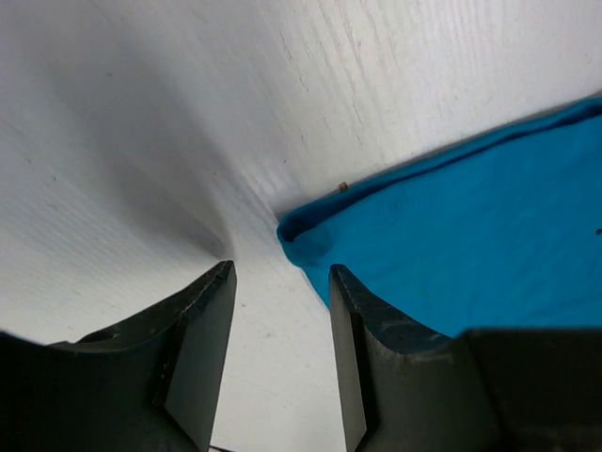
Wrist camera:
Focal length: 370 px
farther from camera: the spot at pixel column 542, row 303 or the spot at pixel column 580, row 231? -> spot at pixel column 542, row 303
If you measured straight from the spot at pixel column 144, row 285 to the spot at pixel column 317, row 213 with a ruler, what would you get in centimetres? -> 8.1
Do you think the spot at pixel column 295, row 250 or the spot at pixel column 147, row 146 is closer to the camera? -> spot at pixel column 147, row 146
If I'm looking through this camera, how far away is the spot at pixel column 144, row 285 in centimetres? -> 15.8
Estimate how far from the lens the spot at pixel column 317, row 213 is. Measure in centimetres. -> 14.2
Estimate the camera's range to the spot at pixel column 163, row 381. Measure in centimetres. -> 7.4
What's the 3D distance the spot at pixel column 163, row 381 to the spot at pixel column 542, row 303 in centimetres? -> 25.3
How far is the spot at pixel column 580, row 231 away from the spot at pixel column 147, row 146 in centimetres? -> 20.8
